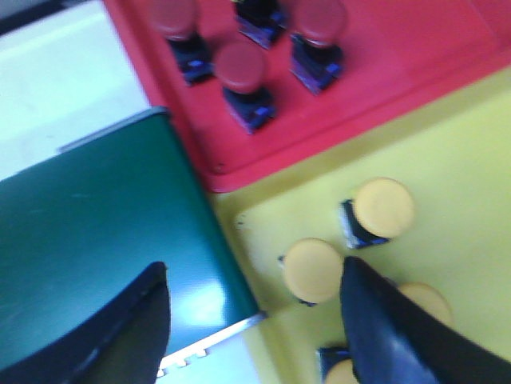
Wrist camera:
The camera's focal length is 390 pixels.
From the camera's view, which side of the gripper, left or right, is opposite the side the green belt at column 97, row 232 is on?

right

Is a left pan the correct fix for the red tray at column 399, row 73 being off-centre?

no

